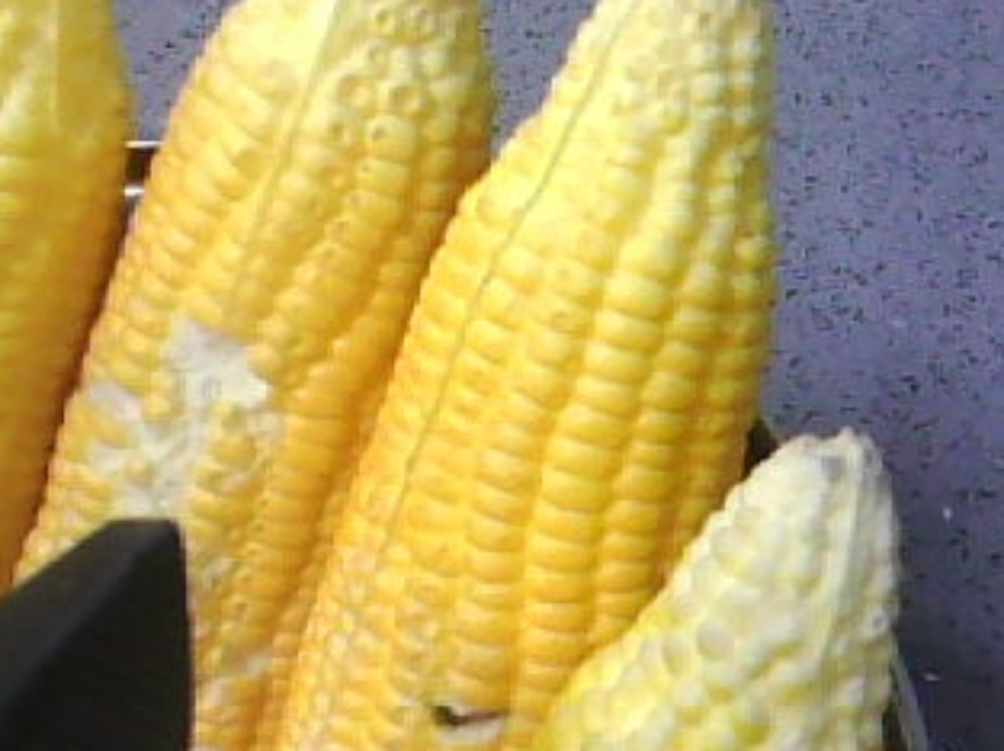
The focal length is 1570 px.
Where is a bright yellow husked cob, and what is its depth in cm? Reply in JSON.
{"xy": [331, 120], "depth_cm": 19.1}
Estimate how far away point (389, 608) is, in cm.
18.5
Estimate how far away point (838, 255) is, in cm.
38.4
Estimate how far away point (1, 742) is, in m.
0.08
